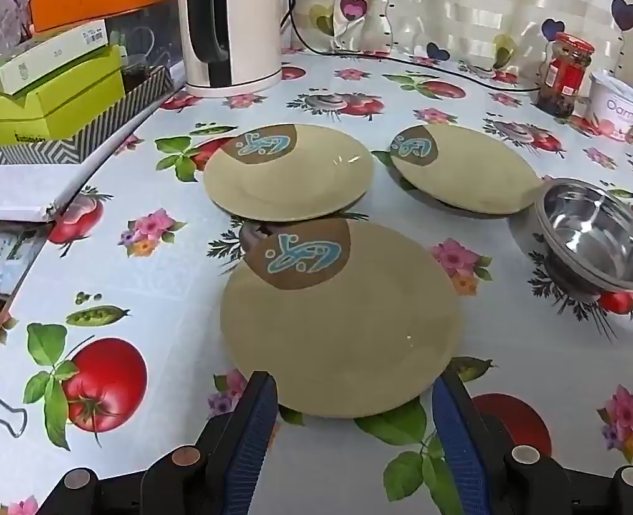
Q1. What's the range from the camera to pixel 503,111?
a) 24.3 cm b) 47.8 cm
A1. b

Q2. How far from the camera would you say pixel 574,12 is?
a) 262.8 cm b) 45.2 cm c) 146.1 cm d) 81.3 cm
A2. b

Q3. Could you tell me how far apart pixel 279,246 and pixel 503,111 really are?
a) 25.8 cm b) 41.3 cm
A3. b

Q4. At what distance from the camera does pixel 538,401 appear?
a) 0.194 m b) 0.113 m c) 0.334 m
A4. a

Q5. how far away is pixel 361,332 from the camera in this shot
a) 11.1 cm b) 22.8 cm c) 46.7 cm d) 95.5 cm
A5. b

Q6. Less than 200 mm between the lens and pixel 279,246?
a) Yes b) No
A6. b

